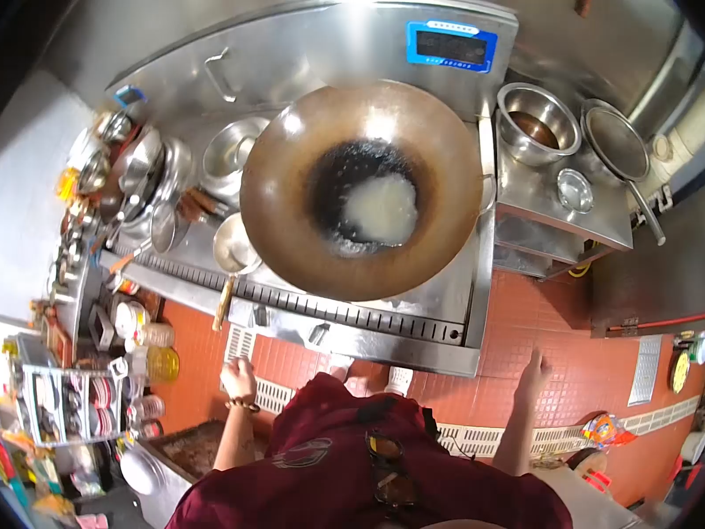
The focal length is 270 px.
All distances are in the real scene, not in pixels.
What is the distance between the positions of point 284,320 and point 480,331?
0.525 meters

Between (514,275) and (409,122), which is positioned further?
(514,275)

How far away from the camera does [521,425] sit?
38.1 centimetres

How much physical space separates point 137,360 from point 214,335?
708 millimetres

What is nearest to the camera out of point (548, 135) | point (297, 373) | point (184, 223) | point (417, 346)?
point (548, 135)

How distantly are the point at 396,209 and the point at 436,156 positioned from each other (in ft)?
0.582

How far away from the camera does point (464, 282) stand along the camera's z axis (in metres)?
0.701

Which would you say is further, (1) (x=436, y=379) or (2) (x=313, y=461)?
(1) (x=436, y=379)

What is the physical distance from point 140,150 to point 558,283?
91.44 inches

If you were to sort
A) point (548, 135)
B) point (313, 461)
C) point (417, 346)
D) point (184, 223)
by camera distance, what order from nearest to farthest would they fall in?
point (313, 461) < point (548, 135) < point (184, 223) < point (417, 346)

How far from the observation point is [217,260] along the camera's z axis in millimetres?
776

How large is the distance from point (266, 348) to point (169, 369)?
2.747ft

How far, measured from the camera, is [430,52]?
57.4 centimetres

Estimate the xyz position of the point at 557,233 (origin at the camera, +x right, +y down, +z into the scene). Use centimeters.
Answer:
(88.8, -13.0, 91.6)

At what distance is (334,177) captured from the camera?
2.538ft

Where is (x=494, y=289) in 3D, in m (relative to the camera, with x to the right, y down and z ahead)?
(0.810, 0.141, 1.389)

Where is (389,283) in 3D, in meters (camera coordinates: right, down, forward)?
(0.080, 0.042, 0.591)

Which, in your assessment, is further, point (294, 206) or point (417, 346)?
point (417, 346)

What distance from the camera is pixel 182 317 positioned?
1820mm

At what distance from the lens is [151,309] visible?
1.594m

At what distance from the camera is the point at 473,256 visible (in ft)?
2.279

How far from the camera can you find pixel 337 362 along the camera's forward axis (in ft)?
4.690

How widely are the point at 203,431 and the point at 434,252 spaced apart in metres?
1.467
